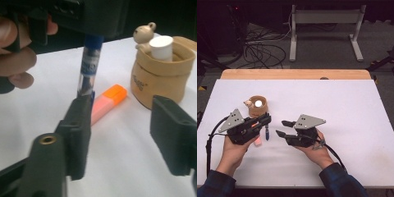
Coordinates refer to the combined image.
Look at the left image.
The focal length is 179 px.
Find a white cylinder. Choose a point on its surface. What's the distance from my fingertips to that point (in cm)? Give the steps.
Where the fingertips would meet: at (115, 108), depth ≈ 11.2 cm
White cylinder: at (161, 47), depth ≈ 20.1 cm
Forward = object depth − fingertip depth = 20.1 − 11.2 = 8.9 cm
Right of the fingertips ≈ 5.8 cm
Down from the fingertips ≈ -6.4 cm
Distance = √(forward² + right² + down²) = √(8.9² + 5.8² + (-6.4)²) = 12.4 cm
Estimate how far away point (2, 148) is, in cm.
20.6
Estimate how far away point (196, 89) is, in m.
0.300
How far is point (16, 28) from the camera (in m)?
0.124
